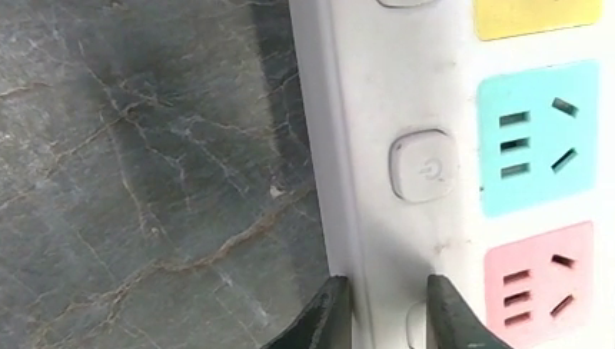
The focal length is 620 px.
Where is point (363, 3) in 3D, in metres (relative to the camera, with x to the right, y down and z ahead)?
(0.011, -0.033, 0.123)

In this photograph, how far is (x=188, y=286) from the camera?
0.533 feet

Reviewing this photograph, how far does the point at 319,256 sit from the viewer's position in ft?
0.557

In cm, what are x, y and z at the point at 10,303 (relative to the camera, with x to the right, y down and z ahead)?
(-6.8, 3.0, 15.2)

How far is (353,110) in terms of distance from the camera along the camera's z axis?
12.8 centimetres

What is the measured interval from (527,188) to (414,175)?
0.104 ft

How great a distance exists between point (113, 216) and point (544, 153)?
0.103 metres

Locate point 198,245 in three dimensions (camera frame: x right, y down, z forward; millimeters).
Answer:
(-27, 18, 160)

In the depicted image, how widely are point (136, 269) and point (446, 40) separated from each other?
0.092 m

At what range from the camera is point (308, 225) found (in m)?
0.167

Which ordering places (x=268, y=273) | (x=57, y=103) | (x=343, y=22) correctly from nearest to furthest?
(x=343, y=22) < (x=57, y=103) < (x=268, y=273)

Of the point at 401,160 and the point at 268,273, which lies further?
the point at 268,273

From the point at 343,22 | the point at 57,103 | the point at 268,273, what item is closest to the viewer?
the point at 343,22

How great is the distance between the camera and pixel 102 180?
0.492ft

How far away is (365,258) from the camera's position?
13.8 cm

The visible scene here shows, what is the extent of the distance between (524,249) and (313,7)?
7.7cm

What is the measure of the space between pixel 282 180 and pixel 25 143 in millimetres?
58

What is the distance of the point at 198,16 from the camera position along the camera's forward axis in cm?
14.6

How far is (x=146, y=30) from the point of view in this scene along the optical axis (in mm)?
144

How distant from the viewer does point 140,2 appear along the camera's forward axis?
0.465ft

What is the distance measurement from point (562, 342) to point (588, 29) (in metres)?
0.083

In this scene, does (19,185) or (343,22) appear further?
(19,185)
